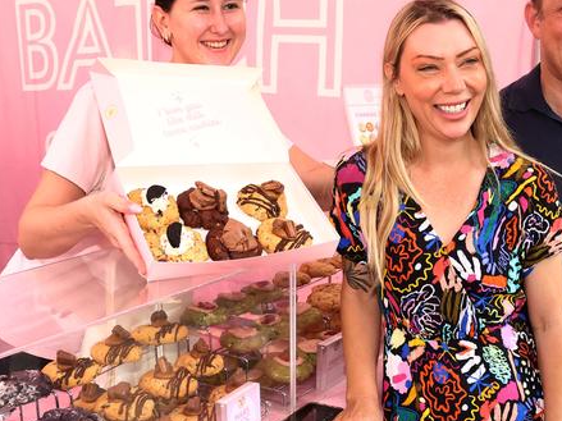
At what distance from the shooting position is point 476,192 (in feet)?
5.14

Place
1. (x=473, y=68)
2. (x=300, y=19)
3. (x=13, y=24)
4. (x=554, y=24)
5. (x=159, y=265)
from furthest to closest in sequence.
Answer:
(x=13, y=24) > (x=300, y=19) > (x=554, y=24) > (x=473, y=68) > (x=159, y=265)

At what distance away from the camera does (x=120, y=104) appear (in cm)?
153

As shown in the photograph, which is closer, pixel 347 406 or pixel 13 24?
pixel 347 406

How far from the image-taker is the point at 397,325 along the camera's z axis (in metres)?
1.59

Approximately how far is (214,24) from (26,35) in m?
2.76

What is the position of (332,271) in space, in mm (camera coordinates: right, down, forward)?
(143, 171, 2051)

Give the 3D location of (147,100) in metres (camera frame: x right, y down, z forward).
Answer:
(-0.28, -0.23, 1.57)

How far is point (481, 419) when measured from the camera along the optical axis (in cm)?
151

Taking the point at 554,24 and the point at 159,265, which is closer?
the point at 159,265

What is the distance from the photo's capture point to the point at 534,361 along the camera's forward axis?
1.60m

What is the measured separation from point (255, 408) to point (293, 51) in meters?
2.25

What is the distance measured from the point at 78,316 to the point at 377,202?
2.16 ft

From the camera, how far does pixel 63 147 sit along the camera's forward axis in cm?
173

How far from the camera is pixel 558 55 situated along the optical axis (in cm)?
201

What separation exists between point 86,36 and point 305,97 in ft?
4.48

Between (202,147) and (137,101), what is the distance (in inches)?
6.6

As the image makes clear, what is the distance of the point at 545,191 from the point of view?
1558 mm

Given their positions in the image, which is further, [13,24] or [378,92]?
[13,24]

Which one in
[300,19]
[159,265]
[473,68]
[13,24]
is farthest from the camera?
[13,24]

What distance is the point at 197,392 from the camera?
1.55m

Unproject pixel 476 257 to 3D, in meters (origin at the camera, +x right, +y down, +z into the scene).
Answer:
(0.40, 0.10, 1.51)

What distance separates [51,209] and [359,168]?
2.27ft
